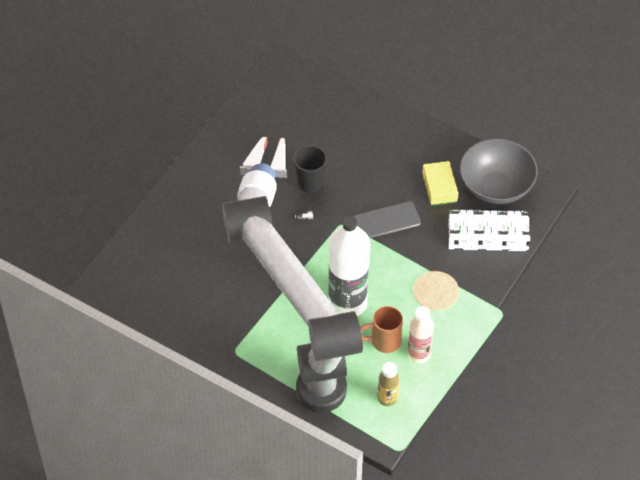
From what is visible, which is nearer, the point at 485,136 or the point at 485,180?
the point at 485,180

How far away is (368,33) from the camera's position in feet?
17.470

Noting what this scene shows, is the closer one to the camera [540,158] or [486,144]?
[486,144]

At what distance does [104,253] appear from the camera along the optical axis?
4.088 metres

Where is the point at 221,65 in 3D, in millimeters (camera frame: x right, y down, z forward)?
(-293, -520, 5249)

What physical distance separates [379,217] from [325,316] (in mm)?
714

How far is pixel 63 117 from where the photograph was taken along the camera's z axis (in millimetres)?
5131

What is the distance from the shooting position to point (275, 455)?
3.592m

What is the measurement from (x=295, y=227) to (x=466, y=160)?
0.440 meters

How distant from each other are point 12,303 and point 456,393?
134.3 cm

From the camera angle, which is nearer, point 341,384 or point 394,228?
point 341,384

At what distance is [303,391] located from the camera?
3834mm

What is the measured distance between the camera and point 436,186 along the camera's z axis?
415.8 centimetres

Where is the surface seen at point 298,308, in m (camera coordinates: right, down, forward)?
(-0.043, 0.137, 3.515)

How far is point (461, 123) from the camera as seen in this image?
5.123m

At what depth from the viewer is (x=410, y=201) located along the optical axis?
4169mm

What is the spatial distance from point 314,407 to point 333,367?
0.177 meters
